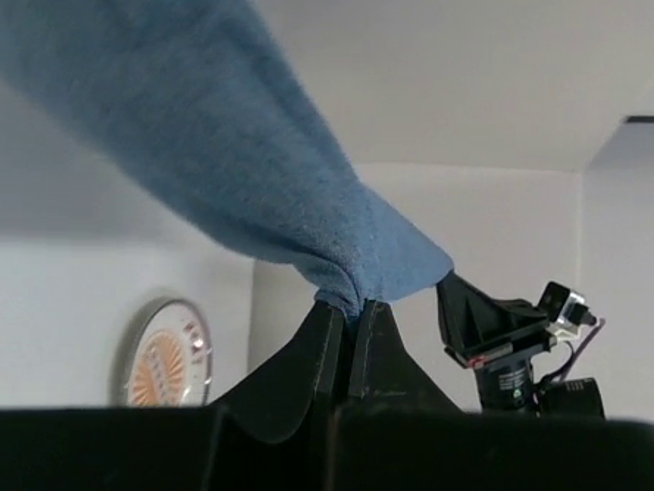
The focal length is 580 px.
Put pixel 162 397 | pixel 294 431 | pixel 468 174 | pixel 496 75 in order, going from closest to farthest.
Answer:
pixel 294 431 → pixel 496 75 → pixel 162 397 → pixel 468 174

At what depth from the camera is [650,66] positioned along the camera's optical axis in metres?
0.54

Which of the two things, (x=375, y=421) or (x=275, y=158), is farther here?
(x=275, y=158)

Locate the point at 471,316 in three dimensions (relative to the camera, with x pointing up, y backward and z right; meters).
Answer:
(-0.071, -0.565, 0.144)

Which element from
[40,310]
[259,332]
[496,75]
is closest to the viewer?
[40,310]

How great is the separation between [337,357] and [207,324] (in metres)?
0.76

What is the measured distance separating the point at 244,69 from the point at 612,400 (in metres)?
0.90

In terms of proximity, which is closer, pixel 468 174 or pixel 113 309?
pixel 113 309

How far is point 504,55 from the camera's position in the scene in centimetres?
55.4

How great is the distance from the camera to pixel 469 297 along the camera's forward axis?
560 millimetres

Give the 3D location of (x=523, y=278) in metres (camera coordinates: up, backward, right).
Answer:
(-0.056, -0.949, 0.332)

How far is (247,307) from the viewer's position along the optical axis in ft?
3.25

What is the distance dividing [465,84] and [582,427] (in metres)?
0.65

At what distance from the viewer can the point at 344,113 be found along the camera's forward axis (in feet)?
2.62

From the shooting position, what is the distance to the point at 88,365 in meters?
0.57

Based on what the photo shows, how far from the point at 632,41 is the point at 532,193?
476mm

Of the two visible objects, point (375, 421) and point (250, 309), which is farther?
point (250, 309)

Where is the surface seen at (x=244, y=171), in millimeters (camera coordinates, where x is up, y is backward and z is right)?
(20, -157, -22)

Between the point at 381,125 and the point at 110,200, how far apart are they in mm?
389

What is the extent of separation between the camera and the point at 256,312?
3.494 ft

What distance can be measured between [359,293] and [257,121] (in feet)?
0.20

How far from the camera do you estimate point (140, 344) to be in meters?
0.66

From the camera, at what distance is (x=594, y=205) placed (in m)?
0.92
